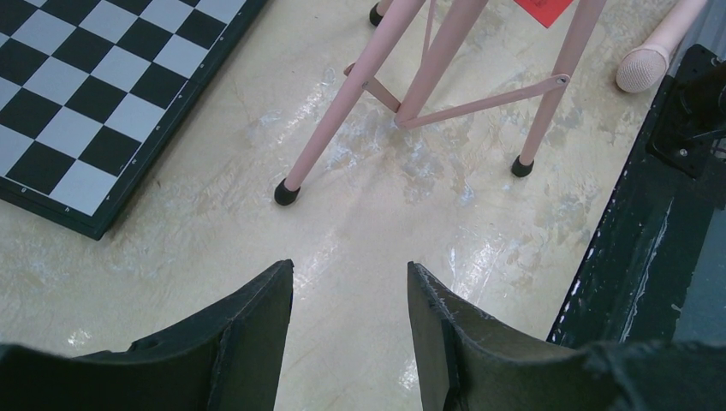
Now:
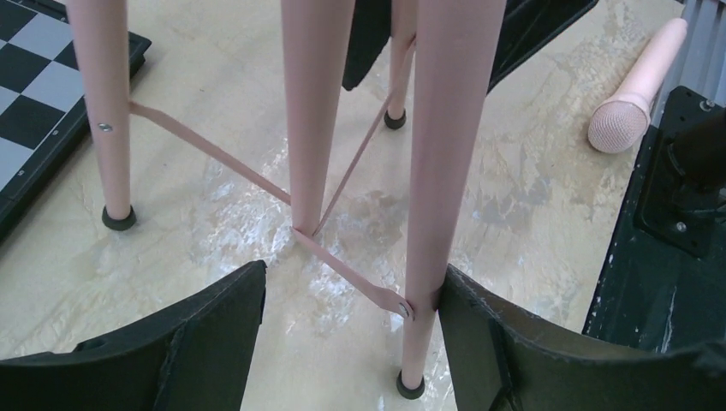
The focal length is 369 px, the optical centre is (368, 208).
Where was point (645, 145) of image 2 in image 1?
[662, 90]
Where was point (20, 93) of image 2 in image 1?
[194, 7]
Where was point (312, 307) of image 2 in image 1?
[404, 183]
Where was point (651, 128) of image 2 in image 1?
[668, 77]
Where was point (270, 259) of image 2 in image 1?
[373, 146]
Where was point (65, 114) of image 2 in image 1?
[227, 25]
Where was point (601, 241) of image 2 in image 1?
[619, 160]
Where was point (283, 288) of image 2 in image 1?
[383, 168]
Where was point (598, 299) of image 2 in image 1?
[613, 200]
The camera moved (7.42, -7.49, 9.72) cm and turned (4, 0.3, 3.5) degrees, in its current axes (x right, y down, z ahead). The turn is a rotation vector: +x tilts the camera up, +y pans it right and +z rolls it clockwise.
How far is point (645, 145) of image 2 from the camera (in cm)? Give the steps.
Match in image 1: (662, 90)
Lens distortion: small
Corrected for the turn = (662, 90) rotated by (-4, -0.3, -3.5) degrees = (646, 101)
Parallax in y = 101 - 145 = -44 px
Pixels from centre = 101 - 208 = -107 px
Depth = (focal length × move down - pixels from centre × move ahead) / parallax = (369 × (-7.49) - (-107) × 9.72) / (-44) = (-2763.81 - (-1040.04)) / (-44) = -1723.77 / (-44) = 39.2 cm
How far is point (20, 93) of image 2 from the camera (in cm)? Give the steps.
Match in image 1: (194, 7)
Lens distortion: small
Corrected for the turn = (194, 7) rotated by (-4, -0.3, -3.5) degrees = (187, 49)
Parallax in x = 187 - 20 = 167 px
Pixels from centre = 187 - 368 = -181 px
Depth = (focal length × move right - pixels from centre × move ahead) / parallax = (369 × 7.42 - (-181) × 9.72) / 167 = (2737.98 - (-1759.32)) / 167 = 4497.3 / 167 = 26.9 cm
